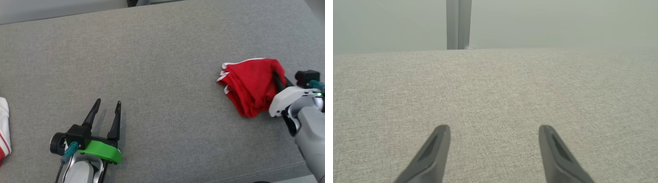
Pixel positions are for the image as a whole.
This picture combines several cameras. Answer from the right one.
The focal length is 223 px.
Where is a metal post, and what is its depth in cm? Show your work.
Pixel: (459, 4)
Edge pixels: (446, 6), (471, 6)
Size in the image = 471 - 446 = 25 px
True size ≈ 6.8 cm
Distance from the camera = focal length * true size / size in the image = 223 * 6.8 / 25 = 60.7 cm
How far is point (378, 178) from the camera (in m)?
0.15
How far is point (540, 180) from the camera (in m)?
0.16
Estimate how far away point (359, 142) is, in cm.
17.1
